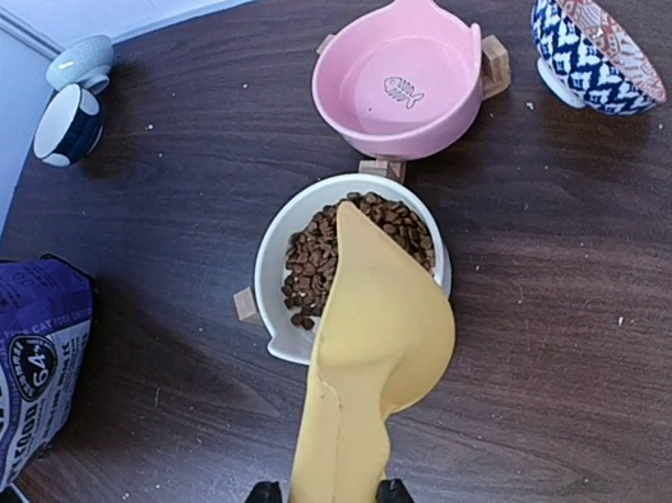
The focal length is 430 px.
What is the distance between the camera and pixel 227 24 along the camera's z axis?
47.4cm

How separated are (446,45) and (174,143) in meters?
0.303

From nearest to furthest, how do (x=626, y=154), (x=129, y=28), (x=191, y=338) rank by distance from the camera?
1. (x=626, y=154)
2. (x=191, y=338)
3. (x=129, y=28)

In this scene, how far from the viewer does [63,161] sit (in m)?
0.478

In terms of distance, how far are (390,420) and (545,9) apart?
293 millimetres

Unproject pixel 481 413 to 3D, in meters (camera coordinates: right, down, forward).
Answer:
(0.096, 0.105, 0.260)

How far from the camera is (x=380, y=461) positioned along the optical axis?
0.305ft

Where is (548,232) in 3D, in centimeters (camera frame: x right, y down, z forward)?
(14.6, -1.4, 27.4)

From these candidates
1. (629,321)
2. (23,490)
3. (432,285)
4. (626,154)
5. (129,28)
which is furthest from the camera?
(129,28)

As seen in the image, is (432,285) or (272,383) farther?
(272,383)

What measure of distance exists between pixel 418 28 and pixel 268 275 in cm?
22.5

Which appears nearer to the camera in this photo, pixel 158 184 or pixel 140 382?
pixel 140 382

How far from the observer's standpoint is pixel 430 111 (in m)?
0.303

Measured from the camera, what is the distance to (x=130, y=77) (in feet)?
1.747

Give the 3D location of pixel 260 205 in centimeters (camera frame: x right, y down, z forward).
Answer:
(-6.6, -4.0, 37.4)

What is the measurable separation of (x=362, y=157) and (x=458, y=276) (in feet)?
0.411

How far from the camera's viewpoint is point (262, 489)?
0.083 metres

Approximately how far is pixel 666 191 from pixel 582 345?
0.128m

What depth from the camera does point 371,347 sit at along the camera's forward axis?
4.92 inches

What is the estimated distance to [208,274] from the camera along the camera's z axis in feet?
1.235

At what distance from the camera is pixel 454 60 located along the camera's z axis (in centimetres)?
29.8

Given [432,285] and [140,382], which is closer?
[432,285]

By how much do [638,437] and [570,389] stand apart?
2.36 inches
